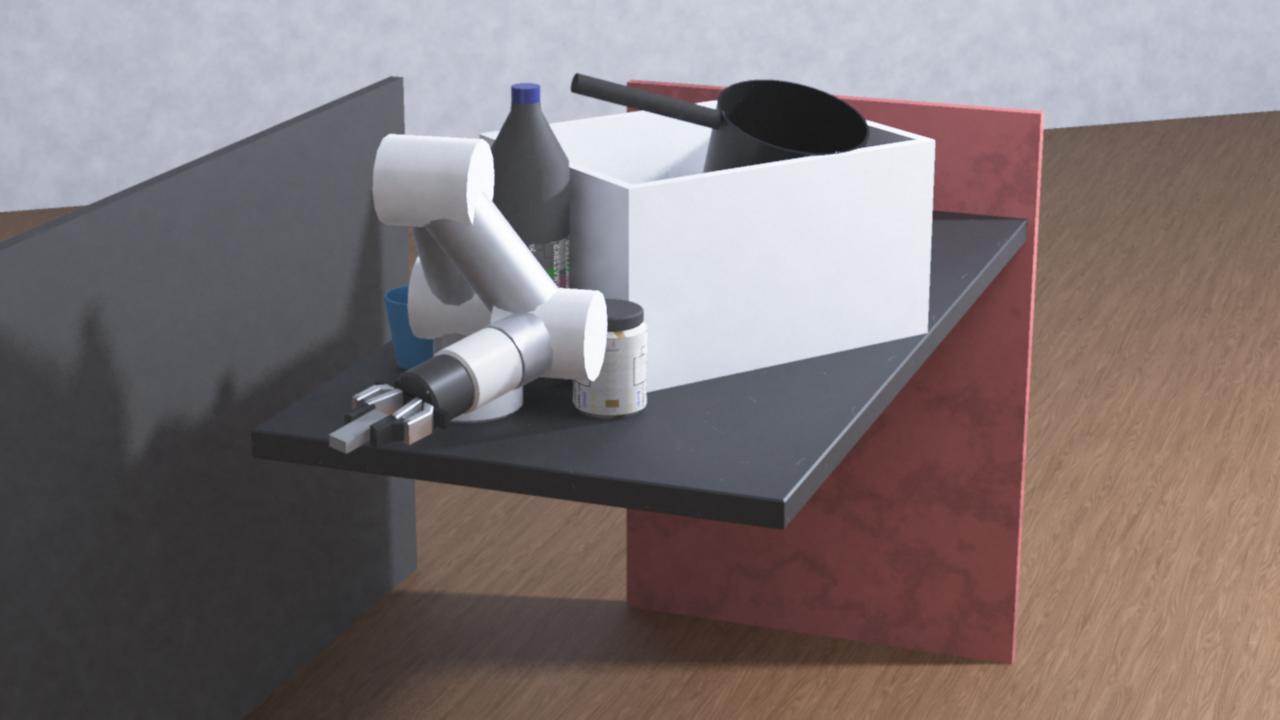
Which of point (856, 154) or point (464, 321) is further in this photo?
point (856, 154)

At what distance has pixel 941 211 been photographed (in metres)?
3.27

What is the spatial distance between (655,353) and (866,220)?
0.29 metres

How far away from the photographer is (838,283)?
2.66 metres

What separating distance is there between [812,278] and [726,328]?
119 mm

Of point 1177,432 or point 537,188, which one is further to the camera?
point 1177,432

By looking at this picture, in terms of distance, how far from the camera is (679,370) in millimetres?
2572

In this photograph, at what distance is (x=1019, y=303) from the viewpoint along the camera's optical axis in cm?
327.1

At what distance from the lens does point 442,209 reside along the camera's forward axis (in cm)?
231.2

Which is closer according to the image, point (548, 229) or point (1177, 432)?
point (548, 229)

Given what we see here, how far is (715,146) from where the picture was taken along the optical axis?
2670mm

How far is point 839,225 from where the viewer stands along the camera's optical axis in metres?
2.64

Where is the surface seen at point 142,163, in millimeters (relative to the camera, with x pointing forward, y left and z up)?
(5876, 1188, 469)

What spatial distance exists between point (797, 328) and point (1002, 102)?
4091mm

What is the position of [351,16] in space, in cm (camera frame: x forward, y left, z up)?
(594.1, 69.6, 82.9)

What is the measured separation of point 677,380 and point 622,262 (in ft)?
0.49

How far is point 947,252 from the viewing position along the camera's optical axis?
3.08 meters

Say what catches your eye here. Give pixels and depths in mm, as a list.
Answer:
- jar (618, 366): 2454 mm
